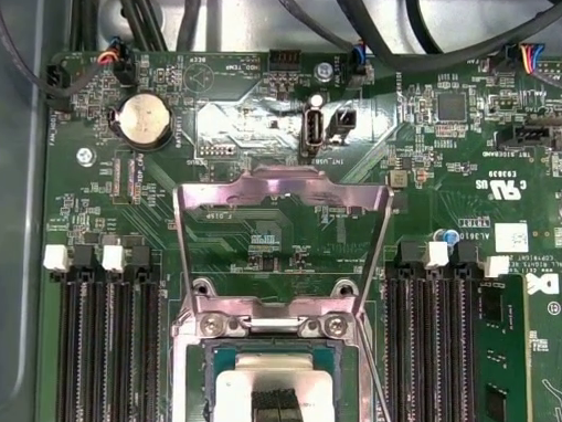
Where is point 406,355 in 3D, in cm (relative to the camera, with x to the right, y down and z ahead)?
(4.8, 5.5, 16.7)

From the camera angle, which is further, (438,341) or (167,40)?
(167,40)

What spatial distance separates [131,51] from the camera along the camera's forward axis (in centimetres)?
17.3

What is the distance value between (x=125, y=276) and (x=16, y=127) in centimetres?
6.6

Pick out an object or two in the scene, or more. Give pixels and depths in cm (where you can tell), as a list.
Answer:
- motherboard (264, 115): 17.7 cm
- cpu cover (281, 194)

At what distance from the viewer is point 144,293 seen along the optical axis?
0.161 meters

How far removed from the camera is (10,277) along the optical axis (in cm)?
14.6

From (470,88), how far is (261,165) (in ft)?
0.300

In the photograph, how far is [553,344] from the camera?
0.175m

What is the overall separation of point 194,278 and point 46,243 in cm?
6.0

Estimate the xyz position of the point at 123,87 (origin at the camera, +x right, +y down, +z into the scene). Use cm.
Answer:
(-6.4, -5.0, 17.5)

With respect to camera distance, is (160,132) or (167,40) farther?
(167,40)

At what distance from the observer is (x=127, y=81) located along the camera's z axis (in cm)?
17.1

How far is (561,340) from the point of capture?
0.574 ft

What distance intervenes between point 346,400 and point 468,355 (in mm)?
49

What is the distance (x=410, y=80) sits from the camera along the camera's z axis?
0.604ft

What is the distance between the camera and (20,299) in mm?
153
